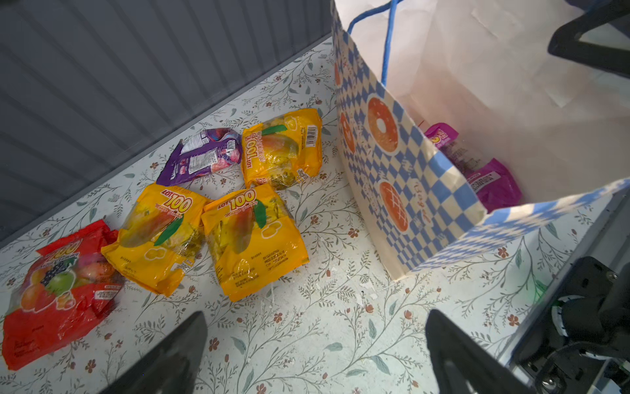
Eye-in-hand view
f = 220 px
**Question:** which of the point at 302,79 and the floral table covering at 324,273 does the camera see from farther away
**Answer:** point at 302,79

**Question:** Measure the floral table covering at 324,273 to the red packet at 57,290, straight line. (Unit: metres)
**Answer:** 0.413

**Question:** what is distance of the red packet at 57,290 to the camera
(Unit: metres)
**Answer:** 0.339

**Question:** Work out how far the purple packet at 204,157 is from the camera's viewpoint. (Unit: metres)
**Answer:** 0.445

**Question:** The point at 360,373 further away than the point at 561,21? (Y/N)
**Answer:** Y

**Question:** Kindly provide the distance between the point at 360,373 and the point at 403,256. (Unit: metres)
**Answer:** 0.188

